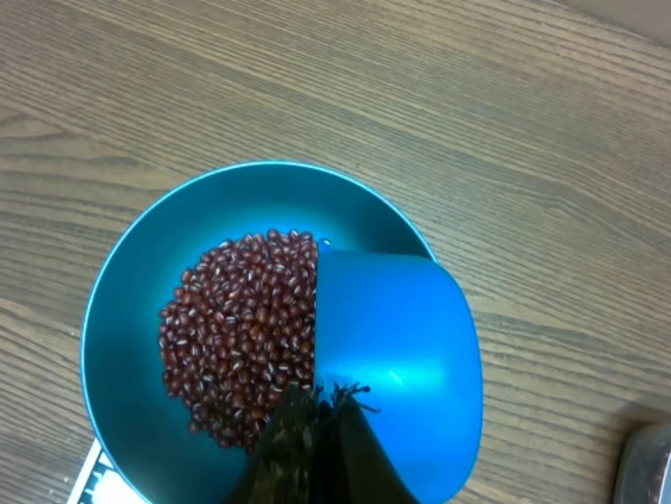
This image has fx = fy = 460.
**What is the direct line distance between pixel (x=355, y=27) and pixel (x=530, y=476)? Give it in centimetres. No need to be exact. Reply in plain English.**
Estimated: 35cm.

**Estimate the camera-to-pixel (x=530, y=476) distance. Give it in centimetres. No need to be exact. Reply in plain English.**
Roughly 30cm from the viewpoint.

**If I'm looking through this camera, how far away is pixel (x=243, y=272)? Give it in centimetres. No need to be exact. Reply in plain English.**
Depth: 25cm.

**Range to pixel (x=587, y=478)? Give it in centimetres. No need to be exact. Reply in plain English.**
Estimated at 30cm.

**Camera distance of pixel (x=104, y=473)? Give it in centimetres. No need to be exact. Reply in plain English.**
About 26cm from the camera.

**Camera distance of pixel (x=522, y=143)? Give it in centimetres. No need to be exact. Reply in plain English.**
Around 35cm.

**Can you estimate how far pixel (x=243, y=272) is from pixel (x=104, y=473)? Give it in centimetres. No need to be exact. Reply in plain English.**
Around 14cm, point to point.

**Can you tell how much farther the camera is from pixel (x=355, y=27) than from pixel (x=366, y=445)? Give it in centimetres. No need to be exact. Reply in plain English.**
Something like 28cm.

